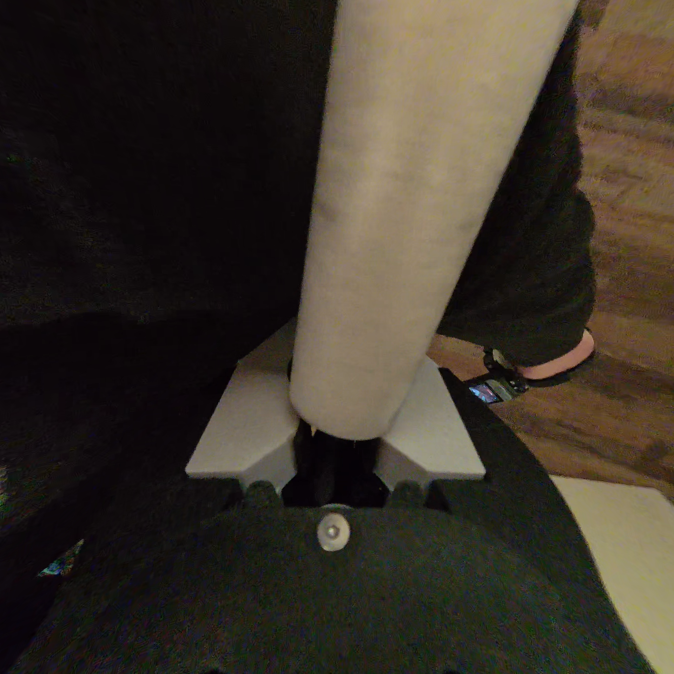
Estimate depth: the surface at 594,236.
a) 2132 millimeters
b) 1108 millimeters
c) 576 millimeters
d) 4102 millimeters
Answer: b
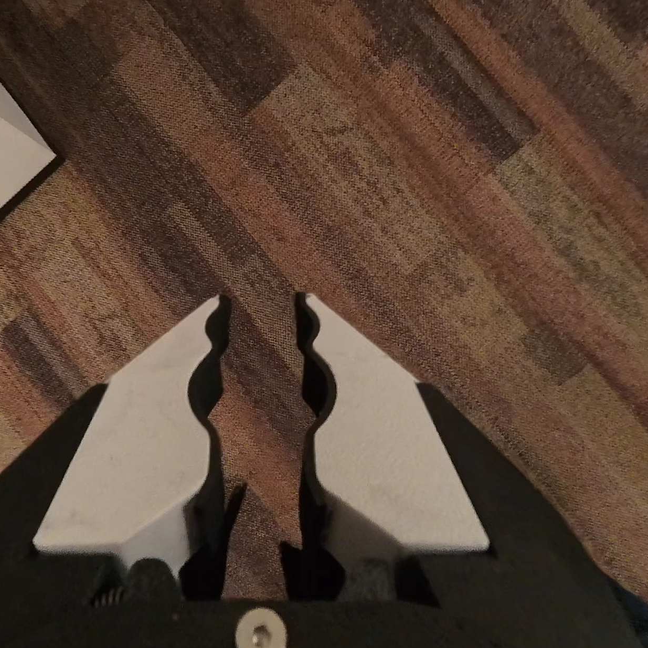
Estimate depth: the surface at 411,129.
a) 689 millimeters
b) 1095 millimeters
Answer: b
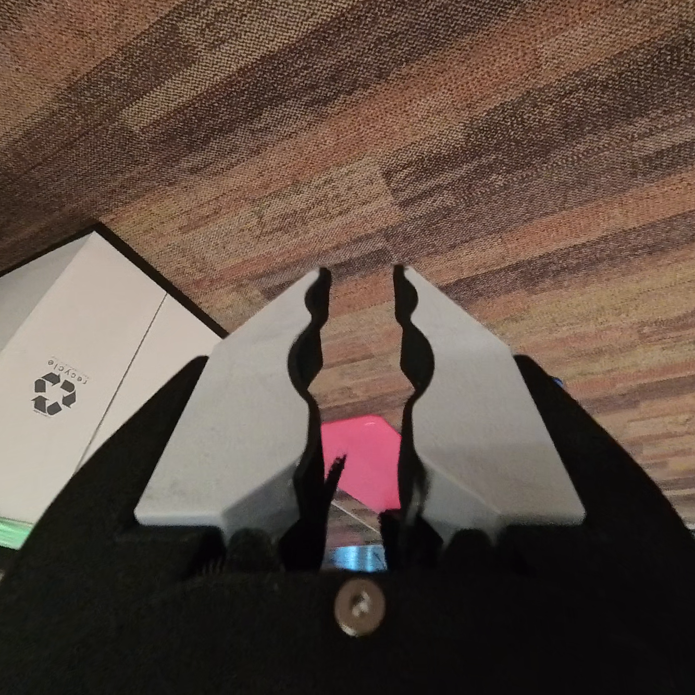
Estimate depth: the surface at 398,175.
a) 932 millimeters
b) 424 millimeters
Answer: a
